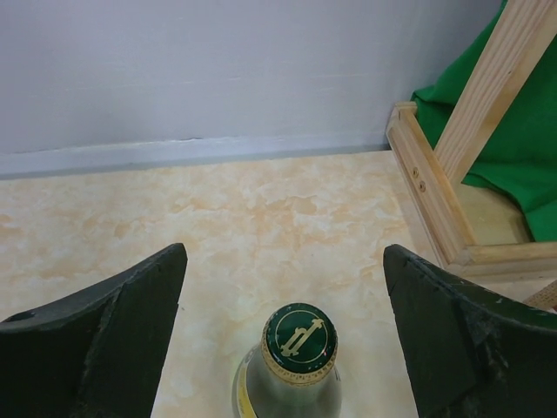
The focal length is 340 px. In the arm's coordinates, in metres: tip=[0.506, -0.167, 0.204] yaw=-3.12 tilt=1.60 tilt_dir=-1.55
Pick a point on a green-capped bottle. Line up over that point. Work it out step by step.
Green-capped bottle: pixel (298, 335)
Spot straight below the gripper: (278, 374)
Error right in the image ~ 0.004 m
Error up in the image ~ -0.039 m (measured parallel to the ground, though from here the point appears above the landing spot)
Image right, in the arm's axes = (cos(yaw), sin(yaw)) = (cos(-3.12), sin(-3.12)) = (-1.000, -0.022)
Image up, in the arm's axes = (-sin(yaw), cos(yaw)) = (0.022, -1.000)
Move = error right * image right + error up * image up = 0.004 * (-1.000, -0.022) + (-0.039) * (0.022, -1.000) = (-0.005, 0.039) m
New position = tip + move = (0.506, -0.167) + (-0.005, 0.039) = (0.501, -0.128) m
Distance to move = sqrt((-0.005)**2 + 0.039**2) = 0.039 m
Lined up to begin with (within 0.02 m)? 0.039 >= 0.02, so no
